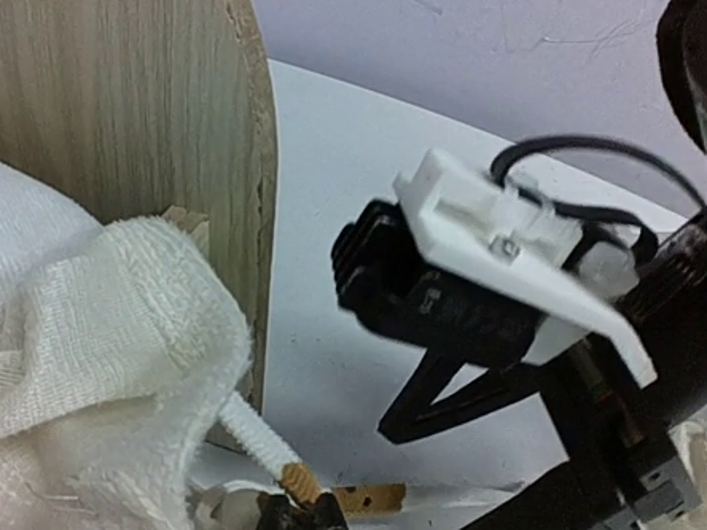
Q: What's the depth to the spot at (101, 376) (cm)?
A: 8.1 centimeters.
Q: i need the depth for the spot at (518, 306)
(in cm)
A: 12.6 centimeters.
Q: Distance of the spot at (338, 207) from the lens (cm)?
A: 39.7 centimeters.
Q: In this picture, how far from the camera is the spot at (419, 86) (cm)?
A: 62.8 centimeters.
Q: How far back from the lens is the spot at (83, 116) (cm)?
A: 14.5 centimeters.
Q: What's the depth to the spot at (468, 206) (cm)?
A: 12.4 centimeters.
Q: Is the spot at (16, 263) in excess of 7 centimeters from the lens? Reply YES or NO.
A: YES.
